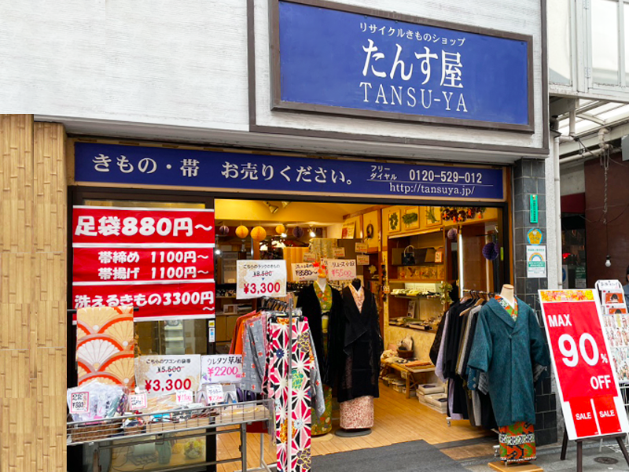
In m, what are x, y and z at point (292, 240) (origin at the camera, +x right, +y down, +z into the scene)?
(-0.40, 0.08, 8.56)

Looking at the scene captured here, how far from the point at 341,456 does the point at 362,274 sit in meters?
4.35

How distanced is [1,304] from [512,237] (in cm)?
443

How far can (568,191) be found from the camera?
29.9 ft

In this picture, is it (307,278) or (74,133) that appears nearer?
(74,133)

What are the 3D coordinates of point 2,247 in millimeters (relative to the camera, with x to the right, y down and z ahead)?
(-2085, 76, 3242)

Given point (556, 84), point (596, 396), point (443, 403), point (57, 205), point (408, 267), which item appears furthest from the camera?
point (408, 267)

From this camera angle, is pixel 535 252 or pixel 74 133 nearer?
pixel 74 133

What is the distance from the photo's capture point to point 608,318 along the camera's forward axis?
4.61m

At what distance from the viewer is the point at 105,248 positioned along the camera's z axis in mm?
3689

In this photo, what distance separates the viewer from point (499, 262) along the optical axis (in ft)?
16.9

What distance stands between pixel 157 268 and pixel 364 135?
1987mm

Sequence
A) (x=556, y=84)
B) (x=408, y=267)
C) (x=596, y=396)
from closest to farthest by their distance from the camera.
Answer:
(x=596, y=396) → (x=556, y=84) → (x=408, y=267)

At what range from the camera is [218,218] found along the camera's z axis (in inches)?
285

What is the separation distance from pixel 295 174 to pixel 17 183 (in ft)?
6.82

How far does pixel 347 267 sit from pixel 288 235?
125 inches

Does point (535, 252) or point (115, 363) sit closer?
point (115, 363)

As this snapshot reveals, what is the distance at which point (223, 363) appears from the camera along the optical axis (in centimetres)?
385

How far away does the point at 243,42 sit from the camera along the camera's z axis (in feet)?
12.2

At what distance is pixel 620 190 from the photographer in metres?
7.98

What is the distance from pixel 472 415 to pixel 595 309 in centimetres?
154

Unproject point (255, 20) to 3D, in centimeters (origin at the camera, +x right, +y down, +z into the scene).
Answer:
(-46, -166, 374)

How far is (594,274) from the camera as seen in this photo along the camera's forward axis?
28.1 feet
